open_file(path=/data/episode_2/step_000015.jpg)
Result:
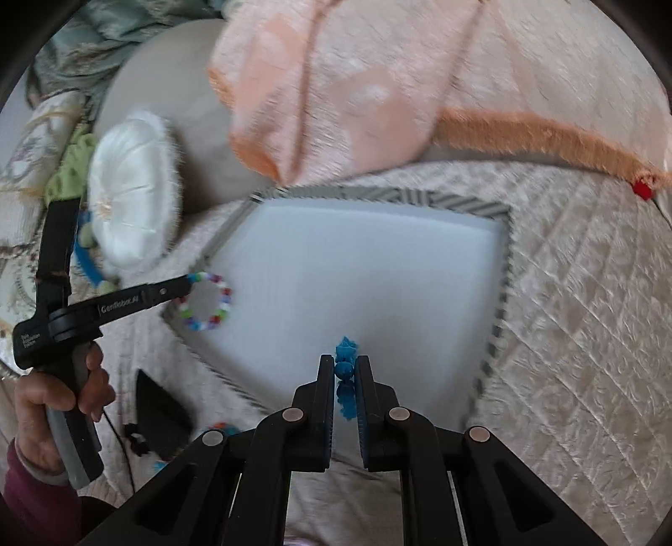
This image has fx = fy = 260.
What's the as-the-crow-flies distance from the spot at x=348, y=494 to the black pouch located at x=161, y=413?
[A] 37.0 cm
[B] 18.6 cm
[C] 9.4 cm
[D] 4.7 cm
[B]
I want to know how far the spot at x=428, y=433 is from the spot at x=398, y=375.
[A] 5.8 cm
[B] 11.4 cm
[B]
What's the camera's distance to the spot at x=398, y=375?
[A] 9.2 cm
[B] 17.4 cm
[B]
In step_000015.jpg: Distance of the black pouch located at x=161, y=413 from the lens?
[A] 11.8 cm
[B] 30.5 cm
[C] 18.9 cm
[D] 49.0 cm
[C]
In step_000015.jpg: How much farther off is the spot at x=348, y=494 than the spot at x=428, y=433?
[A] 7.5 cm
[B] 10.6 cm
[A]
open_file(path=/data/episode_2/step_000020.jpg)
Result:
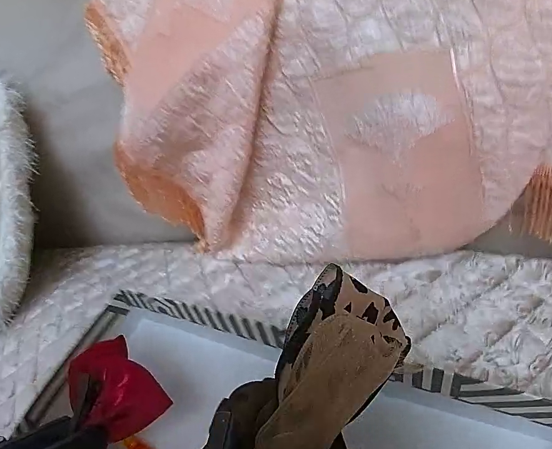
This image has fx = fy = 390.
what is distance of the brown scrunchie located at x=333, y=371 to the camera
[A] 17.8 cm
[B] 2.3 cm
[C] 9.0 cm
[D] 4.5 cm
[C]
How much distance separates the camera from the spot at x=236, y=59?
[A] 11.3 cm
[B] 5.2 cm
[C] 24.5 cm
[C]
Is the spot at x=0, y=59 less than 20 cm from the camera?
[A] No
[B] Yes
[A]
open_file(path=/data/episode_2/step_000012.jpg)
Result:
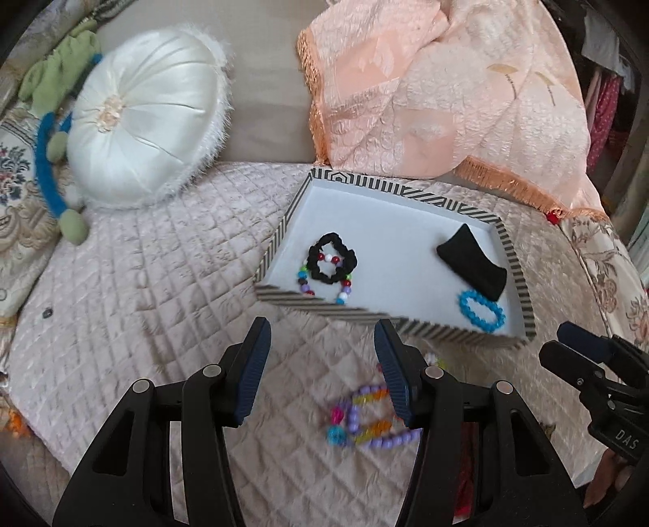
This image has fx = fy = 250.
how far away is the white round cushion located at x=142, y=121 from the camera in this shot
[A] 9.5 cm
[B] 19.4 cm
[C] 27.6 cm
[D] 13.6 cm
[C]
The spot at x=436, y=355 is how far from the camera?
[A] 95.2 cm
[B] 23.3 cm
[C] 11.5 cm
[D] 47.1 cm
[B]
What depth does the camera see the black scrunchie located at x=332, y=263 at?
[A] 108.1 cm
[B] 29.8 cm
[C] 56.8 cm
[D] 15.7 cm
[B]
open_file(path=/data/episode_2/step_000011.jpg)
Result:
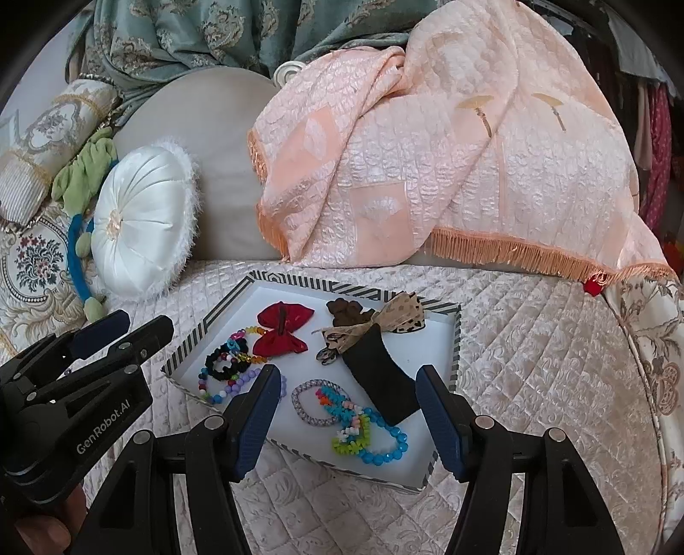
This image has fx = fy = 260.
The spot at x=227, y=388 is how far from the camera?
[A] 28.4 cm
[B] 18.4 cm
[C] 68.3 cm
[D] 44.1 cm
[A]
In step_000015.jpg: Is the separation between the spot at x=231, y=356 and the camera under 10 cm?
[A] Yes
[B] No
[B]
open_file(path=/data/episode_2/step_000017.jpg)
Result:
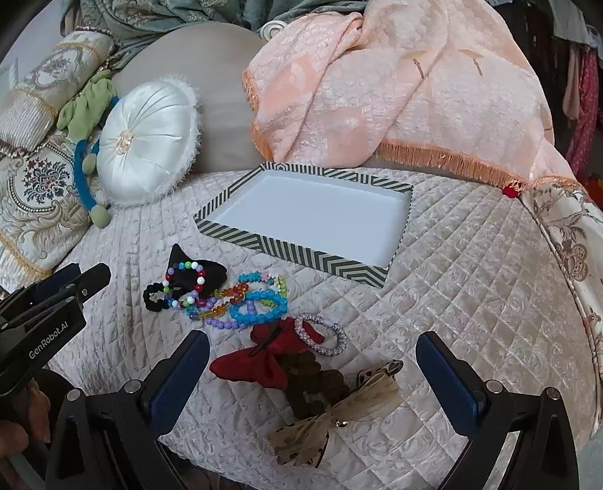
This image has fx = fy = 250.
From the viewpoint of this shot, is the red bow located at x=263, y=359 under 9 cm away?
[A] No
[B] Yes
[A]
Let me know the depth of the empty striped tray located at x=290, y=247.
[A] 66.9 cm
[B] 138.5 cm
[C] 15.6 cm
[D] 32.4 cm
[D]
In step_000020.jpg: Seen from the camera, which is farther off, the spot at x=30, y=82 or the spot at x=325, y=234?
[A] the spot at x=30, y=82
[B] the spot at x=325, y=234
[A]
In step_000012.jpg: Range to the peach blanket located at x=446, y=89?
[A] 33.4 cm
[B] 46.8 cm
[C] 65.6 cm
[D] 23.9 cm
[A]
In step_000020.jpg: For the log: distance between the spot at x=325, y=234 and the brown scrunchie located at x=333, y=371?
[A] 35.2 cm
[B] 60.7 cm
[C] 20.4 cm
[C]
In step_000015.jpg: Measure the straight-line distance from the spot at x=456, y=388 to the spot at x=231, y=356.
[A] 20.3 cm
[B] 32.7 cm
[A]
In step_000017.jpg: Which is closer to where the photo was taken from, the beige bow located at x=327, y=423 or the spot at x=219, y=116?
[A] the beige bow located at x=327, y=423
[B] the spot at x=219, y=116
[A]
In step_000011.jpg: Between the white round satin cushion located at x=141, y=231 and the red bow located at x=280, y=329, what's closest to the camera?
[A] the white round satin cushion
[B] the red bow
[B]
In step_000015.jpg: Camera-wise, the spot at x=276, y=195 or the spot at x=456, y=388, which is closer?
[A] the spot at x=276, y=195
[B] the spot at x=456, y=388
[B]
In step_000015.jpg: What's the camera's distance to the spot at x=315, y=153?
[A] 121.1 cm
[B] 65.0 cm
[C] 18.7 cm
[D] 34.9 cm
[D]
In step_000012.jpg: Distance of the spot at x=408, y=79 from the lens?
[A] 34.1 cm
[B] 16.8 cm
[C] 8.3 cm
[A]
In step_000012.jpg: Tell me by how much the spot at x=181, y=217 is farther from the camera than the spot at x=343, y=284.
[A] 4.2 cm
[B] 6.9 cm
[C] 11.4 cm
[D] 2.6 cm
[B]
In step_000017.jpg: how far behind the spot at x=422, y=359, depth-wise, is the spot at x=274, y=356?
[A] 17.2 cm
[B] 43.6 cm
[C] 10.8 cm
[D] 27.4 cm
[C]
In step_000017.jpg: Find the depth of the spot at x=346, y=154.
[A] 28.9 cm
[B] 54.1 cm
[B]
